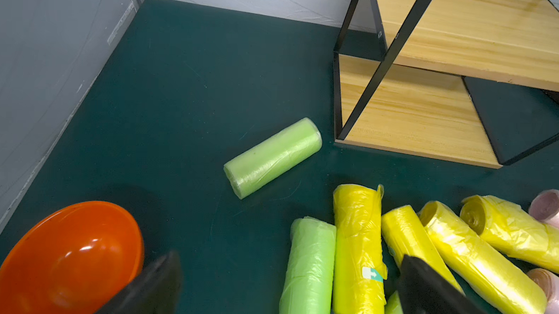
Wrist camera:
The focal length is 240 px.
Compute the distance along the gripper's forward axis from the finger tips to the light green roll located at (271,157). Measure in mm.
Along the gripper's pointing direction, the light green roll located at (271,157) lies ahead of the fingertips by 205 mm.
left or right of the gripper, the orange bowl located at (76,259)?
Relative to my fingers, the orange bowl located at (76,259) is on my left.
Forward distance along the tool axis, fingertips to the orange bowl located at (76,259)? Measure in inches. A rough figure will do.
The approach depth from the fingertips to the orange bowl located at (76,259) is about 4 in.
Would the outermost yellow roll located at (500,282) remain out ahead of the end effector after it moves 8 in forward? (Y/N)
N
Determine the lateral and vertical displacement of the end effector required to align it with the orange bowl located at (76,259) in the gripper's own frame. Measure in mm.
The alignment correction needed for the orange bowl located at (76,259) in the gripper frame is 220 mm to the left and 128 mm down.
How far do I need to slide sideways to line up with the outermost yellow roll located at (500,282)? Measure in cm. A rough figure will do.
The TCP must translate sideways to align with the outermost yellow roll located at (500,282), by 24 cm to the right.
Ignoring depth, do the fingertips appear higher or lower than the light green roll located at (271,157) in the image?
The fingertips are lower in the image.
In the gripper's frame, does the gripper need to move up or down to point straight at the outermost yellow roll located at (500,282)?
To aim directly at the outermost yellow roll located at (500,282), the end effector must shift, in its own frame, down.
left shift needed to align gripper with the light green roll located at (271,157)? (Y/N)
Y
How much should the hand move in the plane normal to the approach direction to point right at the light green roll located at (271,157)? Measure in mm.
To center the light green roll located at (271,157) on the tool axis, the gripper moves 25 mm to the left and 77 mm down.
